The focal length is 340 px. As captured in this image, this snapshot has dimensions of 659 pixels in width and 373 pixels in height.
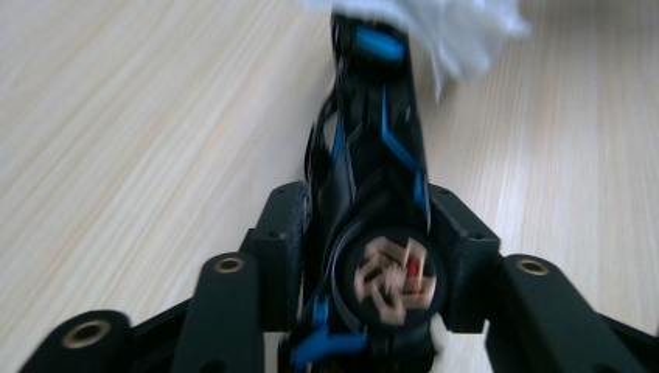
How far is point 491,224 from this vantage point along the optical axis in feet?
0.47

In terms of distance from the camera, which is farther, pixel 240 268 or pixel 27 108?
pixel 27 108

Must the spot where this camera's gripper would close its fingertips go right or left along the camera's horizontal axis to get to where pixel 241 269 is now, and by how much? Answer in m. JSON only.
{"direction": "left", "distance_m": 0.027}

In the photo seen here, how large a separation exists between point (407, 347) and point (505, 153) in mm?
123

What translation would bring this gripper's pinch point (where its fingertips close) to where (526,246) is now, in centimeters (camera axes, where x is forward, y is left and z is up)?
(2.6, -7.2, -1.7)

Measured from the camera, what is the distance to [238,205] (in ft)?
0.51

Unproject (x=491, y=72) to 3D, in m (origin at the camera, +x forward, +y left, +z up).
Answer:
(0.185, -0.089, 0.063)

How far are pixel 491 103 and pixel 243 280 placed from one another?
16.2 cm

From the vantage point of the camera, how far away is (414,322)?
69mm

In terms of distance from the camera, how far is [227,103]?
0.18m

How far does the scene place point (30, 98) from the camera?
0.19 m

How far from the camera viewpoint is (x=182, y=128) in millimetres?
178

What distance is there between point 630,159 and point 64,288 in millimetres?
258

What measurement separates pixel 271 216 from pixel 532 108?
6.14 inches

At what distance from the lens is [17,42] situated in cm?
21.8

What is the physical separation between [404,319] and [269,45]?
7.20 inches

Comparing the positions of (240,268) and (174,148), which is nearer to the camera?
(240,268)

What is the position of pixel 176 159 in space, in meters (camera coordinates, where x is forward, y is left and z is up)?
(0.169, 0.077, 0.014)

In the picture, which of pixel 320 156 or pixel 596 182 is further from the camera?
pixel 596 182

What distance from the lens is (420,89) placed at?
18.1 centimetres

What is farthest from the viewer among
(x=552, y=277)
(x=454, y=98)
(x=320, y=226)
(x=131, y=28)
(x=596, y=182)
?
(x=131, y=28)

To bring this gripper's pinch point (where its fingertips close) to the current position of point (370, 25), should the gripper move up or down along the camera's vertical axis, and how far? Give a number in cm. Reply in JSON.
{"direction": "up", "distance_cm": 5.7}

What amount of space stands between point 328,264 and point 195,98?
14.7 centimetres

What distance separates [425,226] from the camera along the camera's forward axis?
0.272 ft

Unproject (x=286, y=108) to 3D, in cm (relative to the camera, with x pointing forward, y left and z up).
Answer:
(18.0, 2.3, 4.2)

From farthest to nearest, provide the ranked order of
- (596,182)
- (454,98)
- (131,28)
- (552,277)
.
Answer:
1. (131,28)
2. (454,98)
3. (596,182)
4. (552,277)

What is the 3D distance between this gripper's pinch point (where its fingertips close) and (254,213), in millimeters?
59
